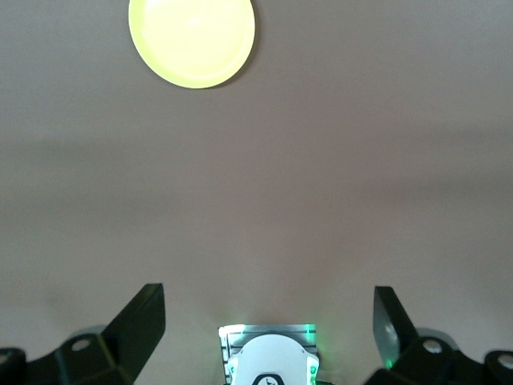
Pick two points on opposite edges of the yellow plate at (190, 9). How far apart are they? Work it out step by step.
Physical size ≈ 18.4 cm
Edges: (129, 20), (254, 20)
Size in pixels = 254 − 129 = 125 px
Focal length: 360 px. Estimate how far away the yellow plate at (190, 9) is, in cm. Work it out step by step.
Distance = focal length × physical size / size in pixels = 360 × 18.4 / 125 = 53.0 cm
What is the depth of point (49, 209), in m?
0.64
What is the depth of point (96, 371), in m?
0.09
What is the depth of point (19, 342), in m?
0.73
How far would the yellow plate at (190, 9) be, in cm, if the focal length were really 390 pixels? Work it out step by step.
Distance = focal length × physical size / size in pixels = 390 × 18.4 / 125 = 57.4 cm
